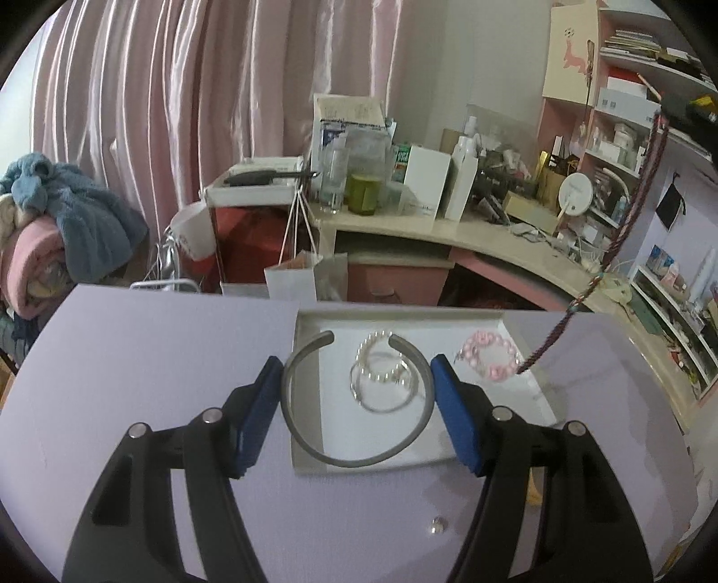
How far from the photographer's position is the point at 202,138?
27.35 inches

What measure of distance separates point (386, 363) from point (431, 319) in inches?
3.80

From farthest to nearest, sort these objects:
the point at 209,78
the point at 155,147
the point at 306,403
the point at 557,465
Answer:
the point at 155,147 → the point at 209,78 → the point at 306,403 → the point at 557,465

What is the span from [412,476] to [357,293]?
58.8 cm

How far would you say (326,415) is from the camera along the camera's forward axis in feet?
0.818

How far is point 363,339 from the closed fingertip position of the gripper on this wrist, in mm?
207

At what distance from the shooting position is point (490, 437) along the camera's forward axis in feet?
0.218

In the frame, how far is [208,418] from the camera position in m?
0.068

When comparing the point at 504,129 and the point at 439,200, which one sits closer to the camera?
the point at 439,200

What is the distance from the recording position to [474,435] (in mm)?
68

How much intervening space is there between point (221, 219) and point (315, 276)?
309 mm

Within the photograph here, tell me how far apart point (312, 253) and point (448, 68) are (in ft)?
2.798

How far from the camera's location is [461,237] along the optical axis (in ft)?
2.227

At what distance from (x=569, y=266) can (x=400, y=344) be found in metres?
0.832

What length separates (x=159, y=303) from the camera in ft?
1.088

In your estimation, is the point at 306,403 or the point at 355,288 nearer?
the point at 306,403

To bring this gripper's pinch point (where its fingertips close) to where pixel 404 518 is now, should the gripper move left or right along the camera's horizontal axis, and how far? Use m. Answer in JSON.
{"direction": "right", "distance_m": 0.040}

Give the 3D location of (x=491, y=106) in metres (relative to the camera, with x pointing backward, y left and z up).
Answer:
(-0.813, -0.530, 0.738)

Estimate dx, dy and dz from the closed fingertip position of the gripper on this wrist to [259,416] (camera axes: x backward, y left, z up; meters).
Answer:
(0.048, 0.033, -0.007)

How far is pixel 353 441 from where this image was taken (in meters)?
0.232

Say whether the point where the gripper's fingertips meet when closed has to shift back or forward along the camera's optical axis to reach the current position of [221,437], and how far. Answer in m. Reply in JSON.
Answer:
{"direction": "back", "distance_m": 0.066}

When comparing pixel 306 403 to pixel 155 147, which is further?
pixel 155 147

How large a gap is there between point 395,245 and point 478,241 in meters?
0.230

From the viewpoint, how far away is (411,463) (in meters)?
0.206

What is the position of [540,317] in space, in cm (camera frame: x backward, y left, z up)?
(-41.9, -33.1, -4.5)

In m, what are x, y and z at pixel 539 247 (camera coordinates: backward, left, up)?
(-0.733, -0.579, 0.144)

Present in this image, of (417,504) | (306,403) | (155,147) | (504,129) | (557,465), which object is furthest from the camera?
(504,129)
